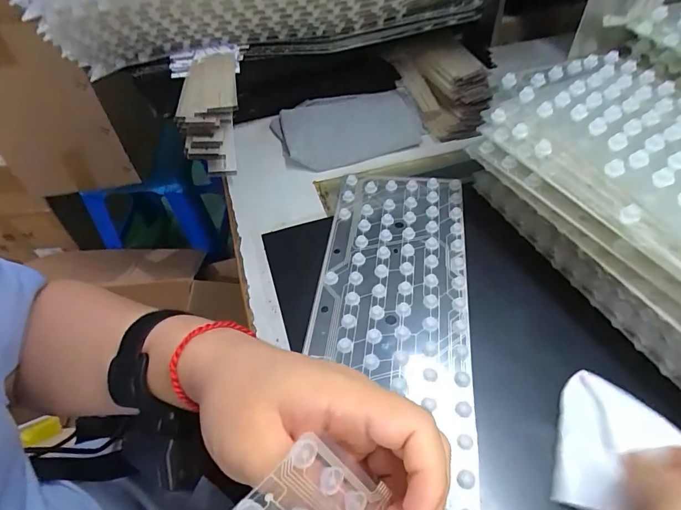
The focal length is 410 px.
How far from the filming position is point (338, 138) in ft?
1.389

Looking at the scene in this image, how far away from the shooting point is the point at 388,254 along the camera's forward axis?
0.331 m

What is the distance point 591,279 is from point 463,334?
4.14 inches

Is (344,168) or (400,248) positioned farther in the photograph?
(344,168)

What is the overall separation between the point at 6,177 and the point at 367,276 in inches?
49.74

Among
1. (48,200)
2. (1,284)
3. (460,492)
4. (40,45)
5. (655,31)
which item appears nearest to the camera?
(460,492)

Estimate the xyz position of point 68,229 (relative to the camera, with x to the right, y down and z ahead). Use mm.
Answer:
(-790, -75, 1181)

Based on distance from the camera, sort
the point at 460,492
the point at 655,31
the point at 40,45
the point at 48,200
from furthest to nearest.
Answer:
the point at 48,200, the point at 40,45, the point at 655,31, the point at 460,492

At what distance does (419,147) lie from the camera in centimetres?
43.0

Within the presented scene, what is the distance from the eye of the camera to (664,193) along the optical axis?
236 millimetres

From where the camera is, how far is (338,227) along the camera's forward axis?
0.354 metres

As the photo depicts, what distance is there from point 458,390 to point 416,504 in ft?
0.338

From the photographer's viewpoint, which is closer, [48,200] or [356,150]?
[356,150]

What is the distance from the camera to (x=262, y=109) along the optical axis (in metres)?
0.466

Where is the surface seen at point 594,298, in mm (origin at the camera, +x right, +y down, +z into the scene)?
(182, 31, 290)

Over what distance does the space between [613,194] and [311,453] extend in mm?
230

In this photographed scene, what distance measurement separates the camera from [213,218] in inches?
46.37

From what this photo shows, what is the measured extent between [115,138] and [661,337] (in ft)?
3.120

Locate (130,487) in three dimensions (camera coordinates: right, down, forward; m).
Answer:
(-0.192, 0.213, 0.371)

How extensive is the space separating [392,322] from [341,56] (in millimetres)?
285

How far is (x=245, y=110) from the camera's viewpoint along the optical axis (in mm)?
467

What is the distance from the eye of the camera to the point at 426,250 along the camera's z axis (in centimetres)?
33.1

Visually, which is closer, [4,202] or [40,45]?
[40,45]
